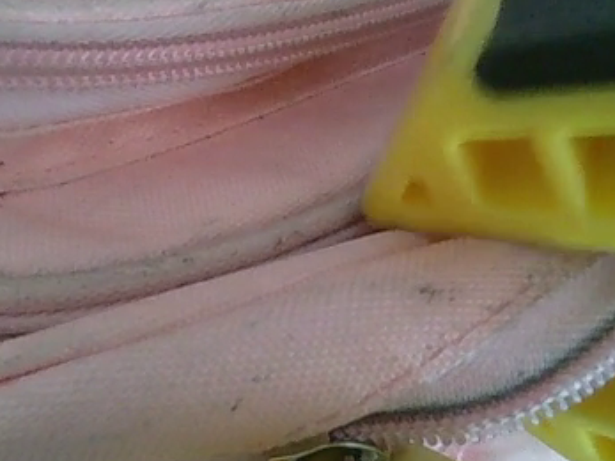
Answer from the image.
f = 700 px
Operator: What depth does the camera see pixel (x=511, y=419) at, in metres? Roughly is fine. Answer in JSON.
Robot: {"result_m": 0.08}
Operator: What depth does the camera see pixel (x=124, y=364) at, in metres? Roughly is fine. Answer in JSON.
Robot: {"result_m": 0.08}
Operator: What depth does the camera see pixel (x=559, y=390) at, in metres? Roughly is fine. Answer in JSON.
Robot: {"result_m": 0.08}
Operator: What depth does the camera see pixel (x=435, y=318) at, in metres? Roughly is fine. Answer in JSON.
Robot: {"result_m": 0.08}
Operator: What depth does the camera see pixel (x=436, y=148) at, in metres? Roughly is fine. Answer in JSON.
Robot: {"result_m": 0.07}
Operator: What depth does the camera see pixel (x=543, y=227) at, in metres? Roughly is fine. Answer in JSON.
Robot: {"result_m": 0.07}
